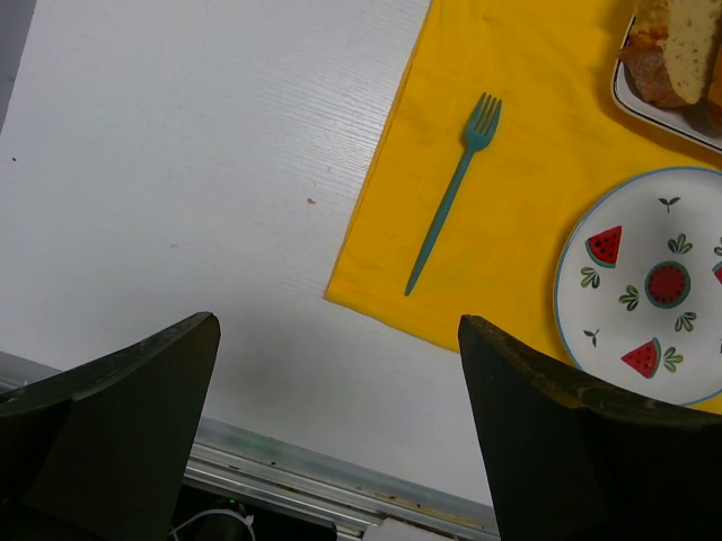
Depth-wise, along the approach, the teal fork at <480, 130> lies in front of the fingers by 23.4 centimeters.
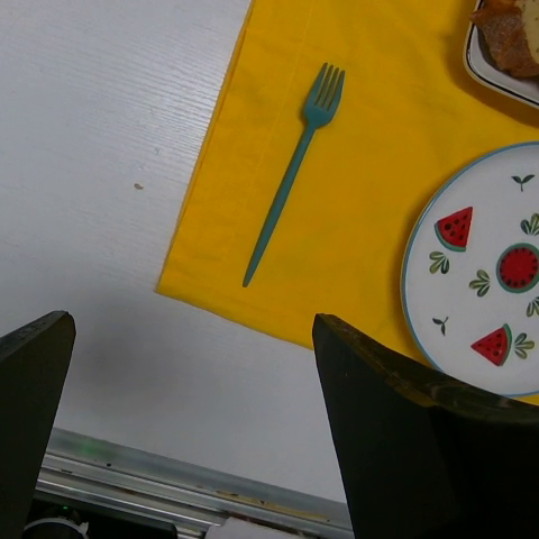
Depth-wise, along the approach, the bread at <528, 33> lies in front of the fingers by 22.8 centimeters.
